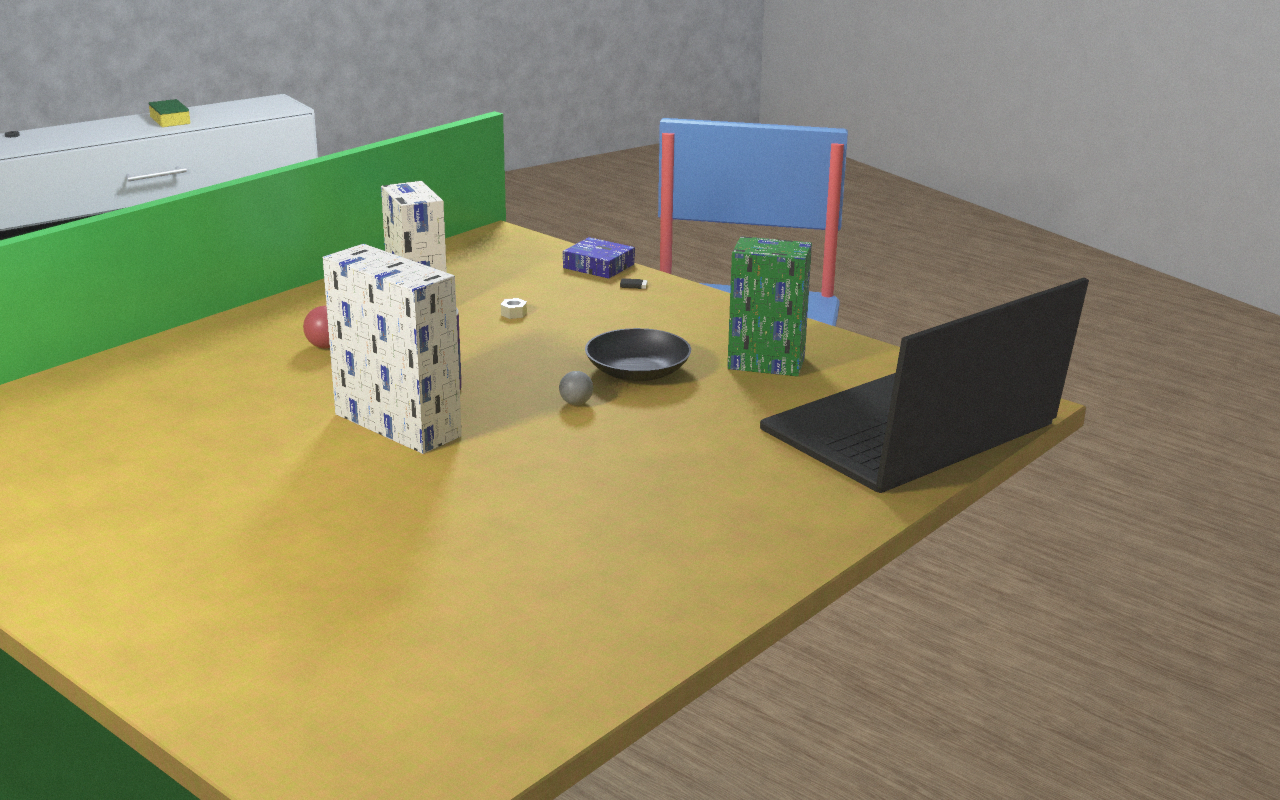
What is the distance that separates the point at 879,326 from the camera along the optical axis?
4623mm

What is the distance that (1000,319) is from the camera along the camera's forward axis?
1.71 meters

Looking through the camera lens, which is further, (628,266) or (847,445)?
(628,266)

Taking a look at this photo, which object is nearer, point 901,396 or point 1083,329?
point 901,396

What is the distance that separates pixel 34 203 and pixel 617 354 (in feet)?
6.33

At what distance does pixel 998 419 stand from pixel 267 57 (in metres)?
4.04

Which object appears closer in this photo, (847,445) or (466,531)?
(466,531)

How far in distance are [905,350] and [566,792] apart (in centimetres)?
136.2

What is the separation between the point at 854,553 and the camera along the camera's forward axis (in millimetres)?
1606

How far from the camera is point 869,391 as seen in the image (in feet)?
6.35

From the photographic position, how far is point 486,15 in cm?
569.6

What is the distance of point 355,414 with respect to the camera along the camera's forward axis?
1.86 metres

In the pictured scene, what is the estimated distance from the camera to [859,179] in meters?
5.94

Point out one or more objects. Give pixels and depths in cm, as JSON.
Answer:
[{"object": "nut", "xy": [513, 308], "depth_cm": 216.2}, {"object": "laptop", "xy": [946, 393], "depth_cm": 171.2}]

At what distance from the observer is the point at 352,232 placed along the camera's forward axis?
2317 millimetres

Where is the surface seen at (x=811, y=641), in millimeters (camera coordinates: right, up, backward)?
(345, -486, -3128)

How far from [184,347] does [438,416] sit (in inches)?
18.43

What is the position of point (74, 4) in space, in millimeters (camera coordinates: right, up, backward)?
(-1769, 1237, -4858)
